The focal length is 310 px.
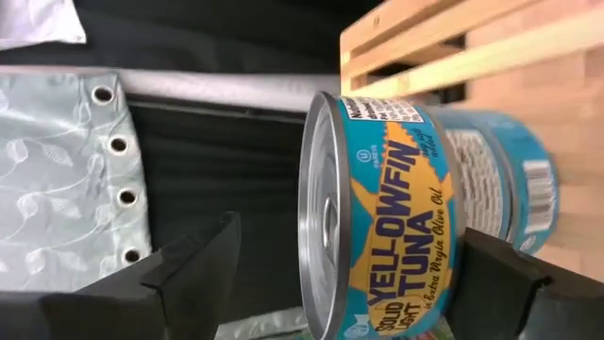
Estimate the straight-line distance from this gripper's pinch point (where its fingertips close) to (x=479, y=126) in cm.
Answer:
7.3

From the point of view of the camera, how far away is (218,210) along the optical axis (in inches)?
41.43

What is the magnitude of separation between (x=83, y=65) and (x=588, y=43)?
1.085m

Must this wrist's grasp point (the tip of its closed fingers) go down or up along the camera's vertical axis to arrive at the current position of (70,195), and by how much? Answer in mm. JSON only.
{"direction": "down", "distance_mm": 41}

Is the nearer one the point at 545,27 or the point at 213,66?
the point at 545,27

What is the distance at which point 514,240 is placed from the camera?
4.50 inches

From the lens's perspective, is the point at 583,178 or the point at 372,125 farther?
the point at 583,178

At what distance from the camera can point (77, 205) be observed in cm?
84.3

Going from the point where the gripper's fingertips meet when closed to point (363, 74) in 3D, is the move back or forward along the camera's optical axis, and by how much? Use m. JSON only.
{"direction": "forward", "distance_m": 0.144}

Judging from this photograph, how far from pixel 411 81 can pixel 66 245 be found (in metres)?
0.997

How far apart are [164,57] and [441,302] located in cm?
106.8

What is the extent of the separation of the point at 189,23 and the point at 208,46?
0.099 meters

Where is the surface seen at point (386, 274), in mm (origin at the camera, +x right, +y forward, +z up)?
(23, 84, -28)

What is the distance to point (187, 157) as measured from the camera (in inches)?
40.07

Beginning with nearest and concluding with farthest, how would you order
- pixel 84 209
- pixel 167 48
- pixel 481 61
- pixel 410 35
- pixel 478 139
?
pixel 478 139 < pixel 481 61 < pixel 410 35 < pixel 84 209 < pixel 167 48

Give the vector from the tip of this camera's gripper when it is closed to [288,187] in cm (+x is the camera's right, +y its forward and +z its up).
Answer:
(-7.1, 105.6, -3.4)

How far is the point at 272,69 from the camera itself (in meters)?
1.074

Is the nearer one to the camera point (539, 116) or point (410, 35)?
point (410, 35)

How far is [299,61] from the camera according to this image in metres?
1.123

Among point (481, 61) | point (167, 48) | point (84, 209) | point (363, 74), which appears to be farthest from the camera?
point (167, 48)

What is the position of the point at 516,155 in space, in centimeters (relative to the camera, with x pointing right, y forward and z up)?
(8.3, 11.9, 0.7)

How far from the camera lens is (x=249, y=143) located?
3.673 feet

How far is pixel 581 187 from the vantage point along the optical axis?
118mm

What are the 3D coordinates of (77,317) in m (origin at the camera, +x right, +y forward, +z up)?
(-0.029, 0.039, -0.019)

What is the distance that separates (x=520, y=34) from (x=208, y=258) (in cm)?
15.9

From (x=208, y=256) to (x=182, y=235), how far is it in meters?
1.006

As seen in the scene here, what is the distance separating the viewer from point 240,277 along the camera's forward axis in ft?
3.492
